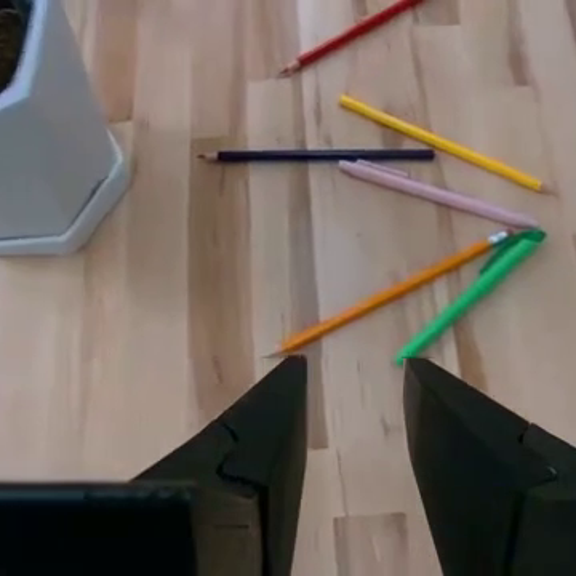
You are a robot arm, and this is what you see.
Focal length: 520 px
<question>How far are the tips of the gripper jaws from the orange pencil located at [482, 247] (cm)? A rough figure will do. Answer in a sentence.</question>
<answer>Distance is 28 centimeters.</answer>
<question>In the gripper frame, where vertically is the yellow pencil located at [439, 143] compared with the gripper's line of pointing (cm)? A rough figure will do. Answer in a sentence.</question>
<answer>Nudge it 3 centimeters up.</answer>
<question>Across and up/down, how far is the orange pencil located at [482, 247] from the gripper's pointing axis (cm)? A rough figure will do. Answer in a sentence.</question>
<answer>The alignment correction needed for the orange pencil located at [482, 247] in gripper coordinates is 10 centimeters right and 4 centimeters down.</answer>
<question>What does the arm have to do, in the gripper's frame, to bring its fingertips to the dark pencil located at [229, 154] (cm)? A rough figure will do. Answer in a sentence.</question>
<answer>Move the gripper 8 centimeters left, 2 centimeters up and 30 centimeters forward.</answer>
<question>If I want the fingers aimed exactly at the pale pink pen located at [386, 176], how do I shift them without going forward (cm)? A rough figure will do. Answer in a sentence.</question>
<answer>Move the gripper 4 centimeters right and 1 centimeter up.</answer>
